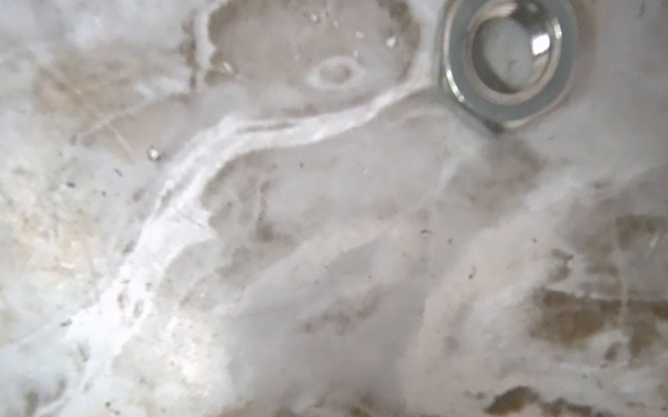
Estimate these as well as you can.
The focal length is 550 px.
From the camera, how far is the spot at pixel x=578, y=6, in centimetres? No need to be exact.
Close to 10 centimetres.
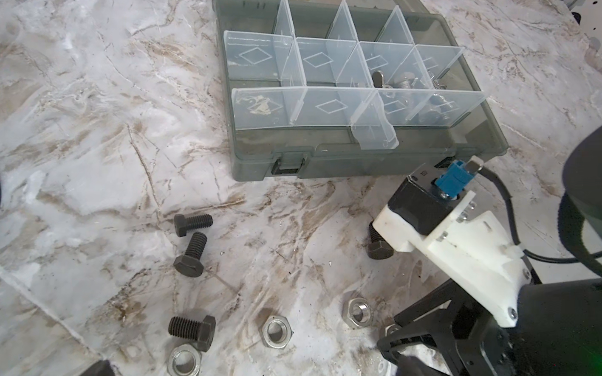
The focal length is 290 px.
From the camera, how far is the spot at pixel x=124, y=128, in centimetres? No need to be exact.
Close to 27 centimetres.
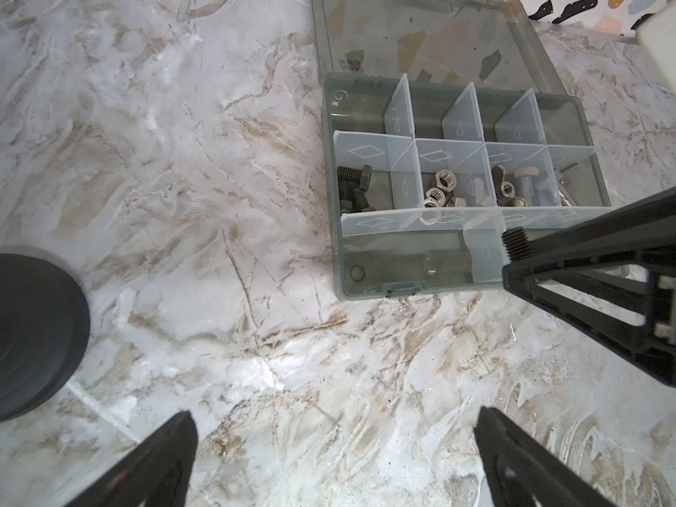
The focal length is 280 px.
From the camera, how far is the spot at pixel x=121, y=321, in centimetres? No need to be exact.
Close to 23 centimetres.
